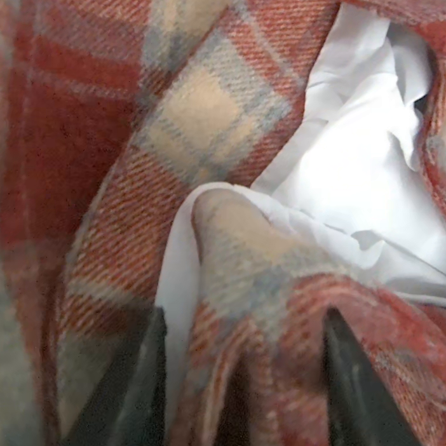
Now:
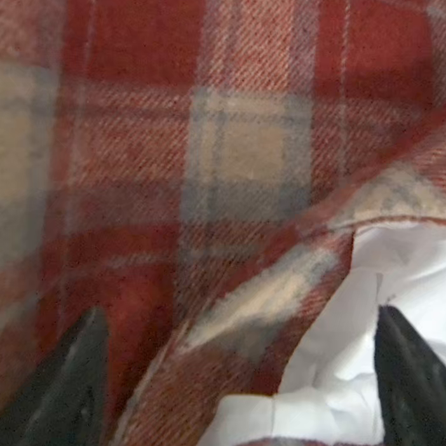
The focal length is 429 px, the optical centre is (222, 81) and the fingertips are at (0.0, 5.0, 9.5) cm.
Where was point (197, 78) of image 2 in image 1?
out of view
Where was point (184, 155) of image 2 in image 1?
[149, 4]
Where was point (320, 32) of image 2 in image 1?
out of view
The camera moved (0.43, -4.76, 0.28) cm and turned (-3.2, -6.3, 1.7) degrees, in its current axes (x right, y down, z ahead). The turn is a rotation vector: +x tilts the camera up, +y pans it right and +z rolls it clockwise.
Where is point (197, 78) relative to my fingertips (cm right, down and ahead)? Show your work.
Match in image 1: out of view, so can't triangulate
Depth: about 13.7 cm
Right of the camera = (x - centre x) * depth / focal length = (197 - 222) * 13.7 / 429 = -0.8 cm
Down from the camera = (y - centre y) * depth / focal length = (78 - 81) * 13.7 / 429 = -0.1 cm
From the fingertips = (right, down, depth) - fingertips = (-0.8, -0.1, 13.7) - (0.0, 5.0, 9.5) = (-0.8, -5.1, 4.2) cm
If I closed now, would that point be between the fingertips? no
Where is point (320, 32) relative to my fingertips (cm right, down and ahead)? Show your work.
Match in image 1: out of view, so can't triangulate
Depth: about 15.0 cm
Right of the camera = (x - centre x) * depth / focal length = (320 - 222) * 15.0 / 429 = 3.4 cm
Down from the camera = (y - centre y) * depth / focal length = (32 - 81) * 15.0 / 429 = -1.7 cm
From the fingertips = (right, down, depth) - fingertips = (3.4, -1.7, 15.0) - (0.0, 5.0, 9.5) = (3.4, -6.7, 5.5) cm
If I closed now, would that point be between the fingertips? no
